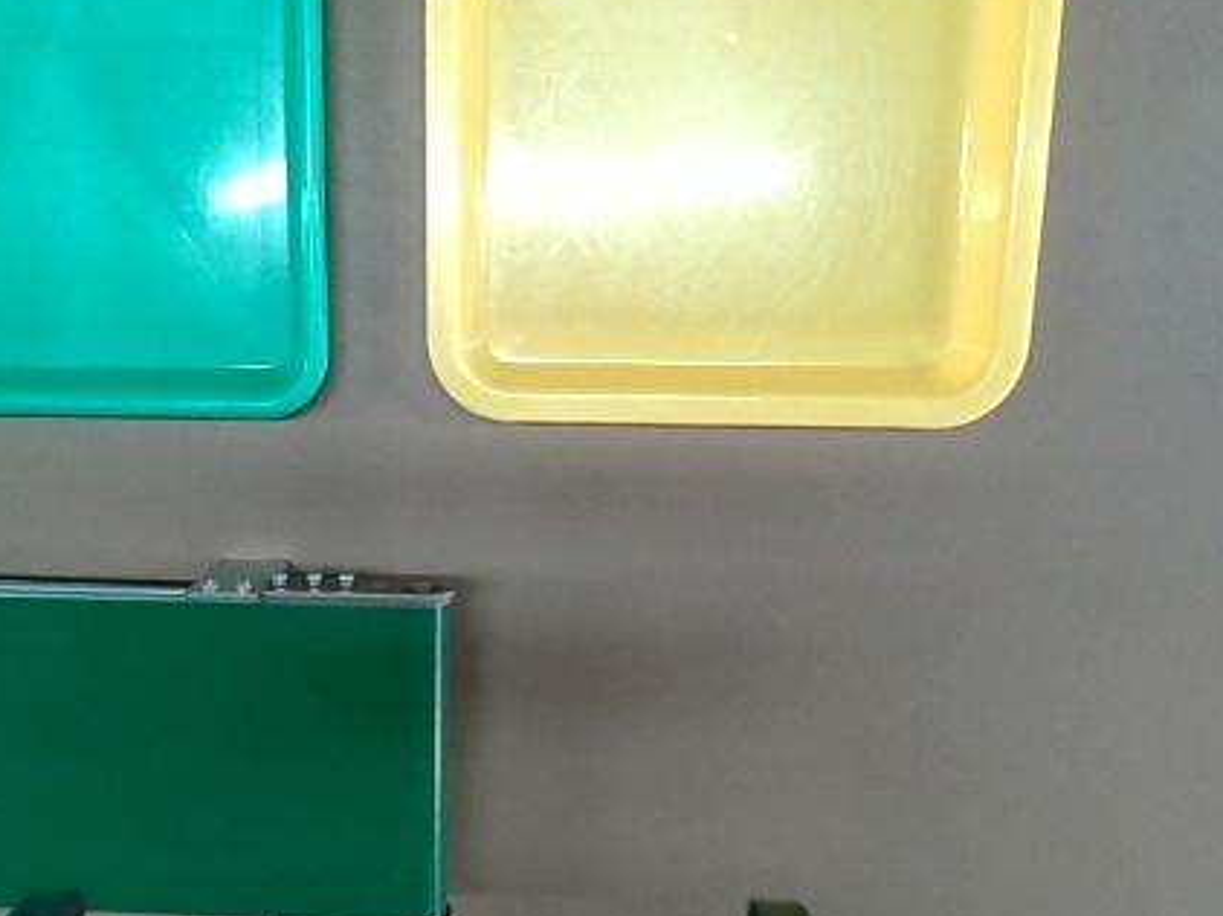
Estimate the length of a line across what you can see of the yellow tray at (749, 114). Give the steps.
Real size ≈ 26.6 cm
Opposite edges: (427, 124), (1050, 124)
Size in the image = 1050 − 427 = 623 px
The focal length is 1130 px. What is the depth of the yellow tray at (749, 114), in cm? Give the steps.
Depth = focal length × real size / size in the image = 1130 × 26.6 / 623 = 48.2 cm
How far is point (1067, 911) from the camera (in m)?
0.572
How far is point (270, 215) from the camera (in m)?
0.519
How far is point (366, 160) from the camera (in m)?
0.513
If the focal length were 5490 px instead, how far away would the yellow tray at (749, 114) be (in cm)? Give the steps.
Depth = focal length × real size / size in the image = 5490 × 26.6 / 623 = 234.4 cm
